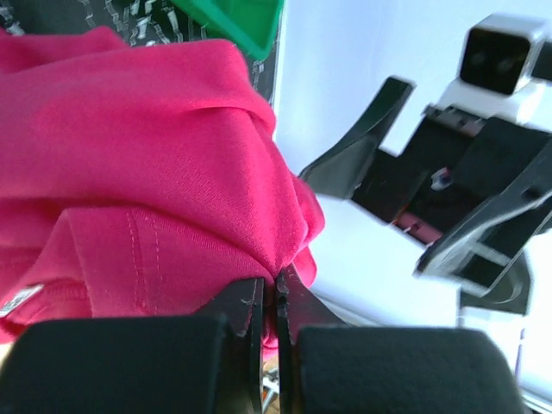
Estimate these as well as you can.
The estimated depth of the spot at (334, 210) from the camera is 749 mm.
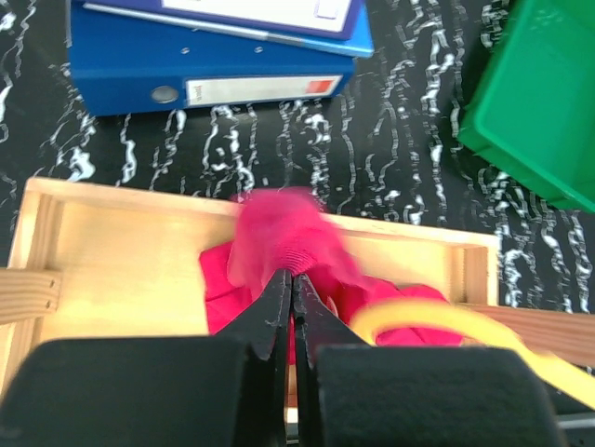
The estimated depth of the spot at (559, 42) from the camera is 639 mm.
